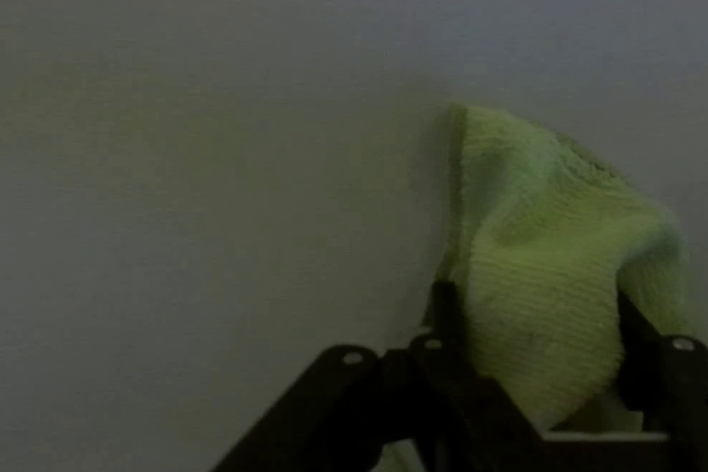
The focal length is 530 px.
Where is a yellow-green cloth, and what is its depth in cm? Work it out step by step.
Position in the image: (544, 269)
Edges: (451, 124), (621, 359)
Span in the image = √((621 − 451)² + (359 − 124)²) = 290 px
True span ≈ 8.5 cm
Depth = focal length × true span ÷ span in the image = 530 × 8.5 ÷ 290 = 15.5 cm
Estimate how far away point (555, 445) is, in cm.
9.2
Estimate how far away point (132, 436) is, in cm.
17.4
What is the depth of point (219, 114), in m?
0.163
